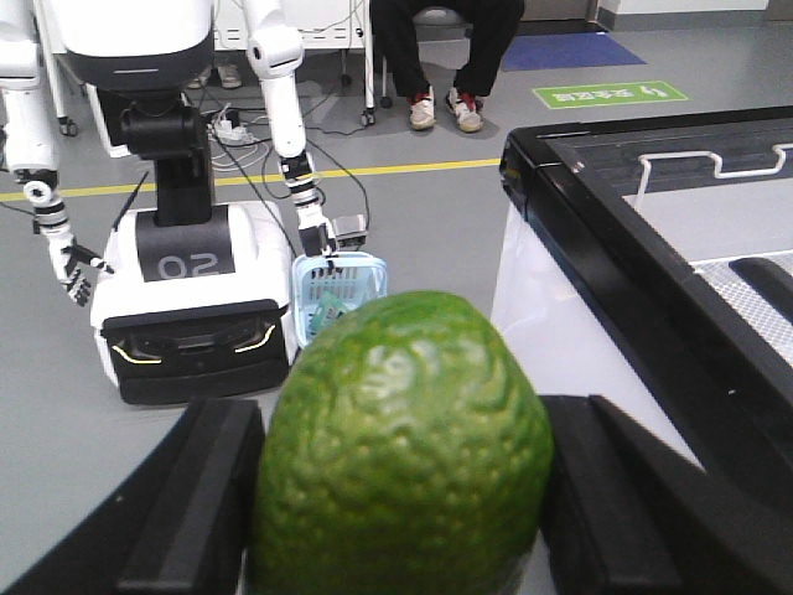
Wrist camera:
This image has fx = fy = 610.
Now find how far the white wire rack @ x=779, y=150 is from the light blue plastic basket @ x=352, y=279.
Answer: Around 94.3 centimeters.
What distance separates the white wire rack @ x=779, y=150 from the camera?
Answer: I'd estimate 91.3 centimeters.
